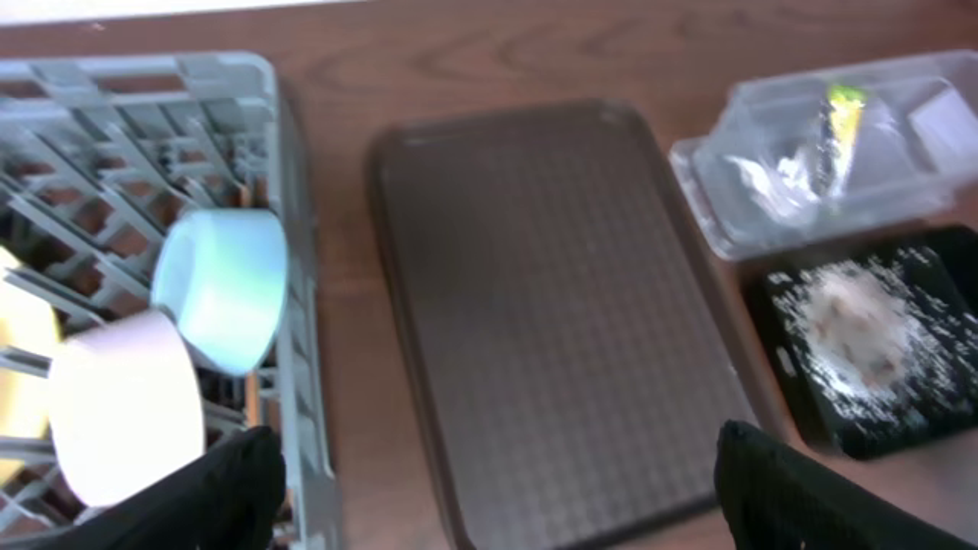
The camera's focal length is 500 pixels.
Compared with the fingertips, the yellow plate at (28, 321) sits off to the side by 341 mm left.
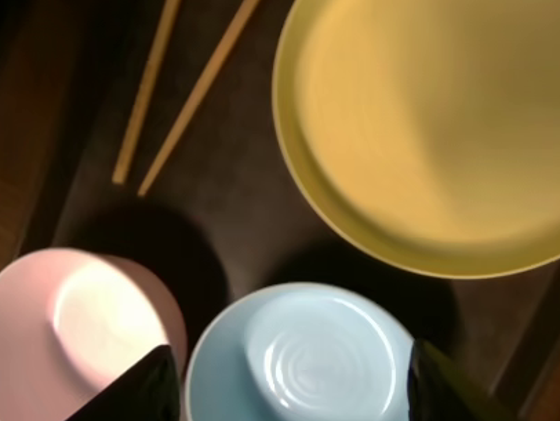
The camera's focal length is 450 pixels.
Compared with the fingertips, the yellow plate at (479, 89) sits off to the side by 99 mm right.
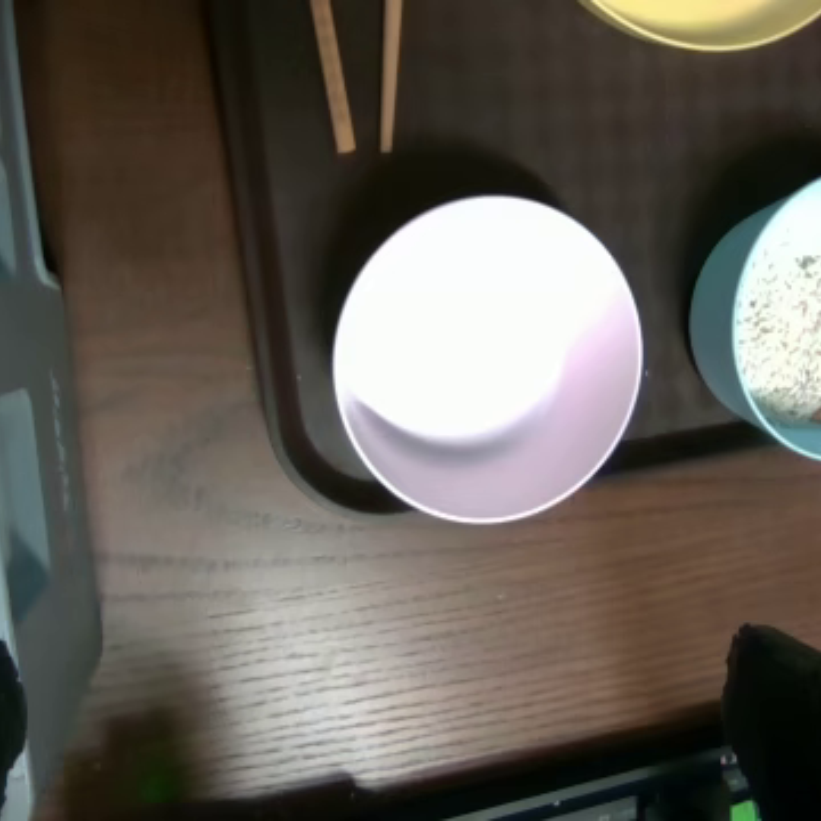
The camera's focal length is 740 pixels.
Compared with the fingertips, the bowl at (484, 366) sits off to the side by 53 mm right.
